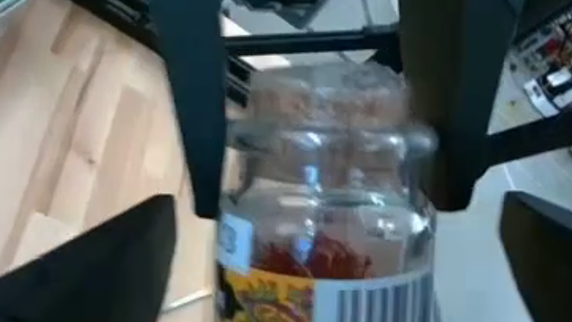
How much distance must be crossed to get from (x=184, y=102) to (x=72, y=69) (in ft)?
1.685

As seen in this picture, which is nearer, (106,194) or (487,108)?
(487,108)

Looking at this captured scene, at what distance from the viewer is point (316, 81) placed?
0.270 ft

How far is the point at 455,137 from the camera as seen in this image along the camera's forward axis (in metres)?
0.091

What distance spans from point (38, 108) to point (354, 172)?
48.7cm

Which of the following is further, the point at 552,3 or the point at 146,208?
the point at 552,3

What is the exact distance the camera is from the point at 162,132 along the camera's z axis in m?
0.596

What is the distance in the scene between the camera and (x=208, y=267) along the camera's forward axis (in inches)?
21.37

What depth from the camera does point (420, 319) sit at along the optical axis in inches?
3.35

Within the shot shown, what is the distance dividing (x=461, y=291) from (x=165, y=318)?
253.4 cm

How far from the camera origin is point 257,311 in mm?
83

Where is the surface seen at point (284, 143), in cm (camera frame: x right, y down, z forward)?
(0.0, -0.3, 7.9)

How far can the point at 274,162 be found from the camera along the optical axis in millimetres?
80

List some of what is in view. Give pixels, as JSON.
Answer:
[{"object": "small clear jar", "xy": [327, 254]}]

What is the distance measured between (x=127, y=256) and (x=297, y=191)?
0.099ft

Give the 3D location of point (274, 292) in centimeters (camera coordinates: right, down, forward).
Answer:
(-0.2, 2.0, 8.1)

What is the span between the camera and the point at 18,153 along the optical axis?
0.456m

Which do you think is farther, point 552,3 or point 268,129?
point 552,3
